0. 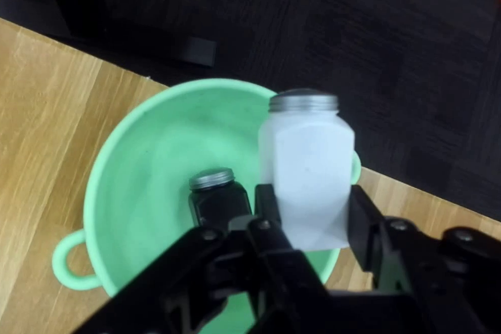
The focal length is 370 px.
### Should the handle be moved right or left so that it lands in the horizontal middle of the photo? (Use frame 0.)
Right

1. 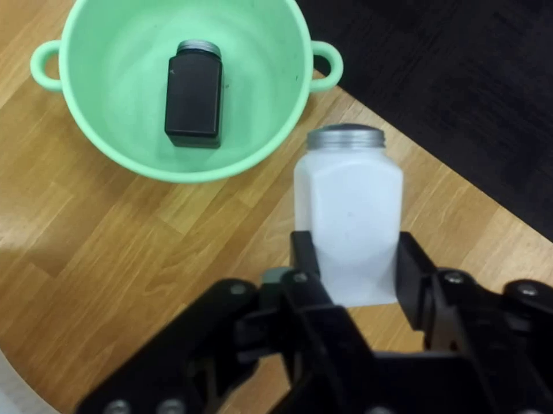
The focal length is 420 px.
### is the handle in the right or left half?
Left

